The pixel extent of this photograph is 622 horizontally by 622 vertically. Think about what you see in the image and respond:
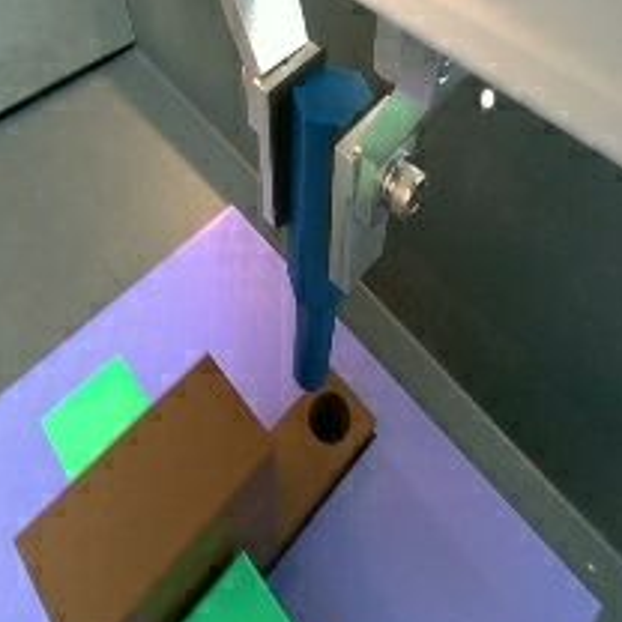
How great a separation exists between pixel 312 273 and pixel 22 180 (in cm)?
30.1

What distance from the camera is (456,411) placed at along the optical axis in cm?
28.1

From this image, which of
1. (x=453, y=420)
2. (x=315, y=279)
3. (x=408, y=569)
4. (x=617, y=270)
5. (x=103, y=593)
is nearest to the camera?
(x=103, y=593)

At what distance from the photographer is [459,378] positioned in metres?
0.289

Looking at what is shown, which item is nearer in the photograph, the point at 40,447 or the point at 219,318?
the point at 40,447

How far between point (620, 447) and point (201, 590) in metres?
0.212

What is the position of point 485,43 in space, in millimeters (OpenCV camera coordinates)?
(26, -30, 70)

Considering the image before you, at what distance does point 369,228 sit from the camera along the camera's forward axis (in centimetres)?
13.6

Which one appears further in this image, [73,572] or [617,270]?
[617,270]

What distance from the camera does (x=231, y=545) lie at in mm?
132

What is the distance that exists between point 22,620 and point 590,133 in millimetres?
209

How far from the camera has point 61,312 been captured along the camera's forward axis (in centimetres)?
29.8

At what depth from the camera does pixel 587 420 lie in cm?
24.2

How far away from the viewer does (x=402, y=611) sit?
17.9 cm

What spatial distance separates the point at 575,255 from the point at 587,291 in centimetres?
1.4

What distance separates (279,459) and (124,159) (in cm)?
25.6

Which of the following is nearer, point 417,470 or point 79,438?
point 79,438

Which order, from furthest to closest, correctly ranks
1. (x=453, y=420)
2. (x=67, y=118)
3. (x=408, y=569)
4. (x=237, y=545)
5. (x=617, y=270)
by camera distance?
1. (x=67, y=118)
2. (x=453, y=420)
3. (x=617, y=270)
4. (x=408, y=569)
5. (x=237, y=545)

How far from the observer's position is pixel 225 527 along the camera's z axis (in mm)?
123

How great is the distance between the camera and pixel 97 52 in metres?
0.415

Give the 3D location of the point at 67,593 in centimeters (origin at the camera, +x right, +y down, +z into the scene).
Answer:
(-5.6, 4.9, 10.4)

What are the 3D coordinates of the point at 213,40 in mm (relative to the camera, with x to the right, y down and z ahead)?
(-73, -152, 349)

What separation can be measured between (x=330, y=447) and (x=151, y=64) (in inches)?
13.70
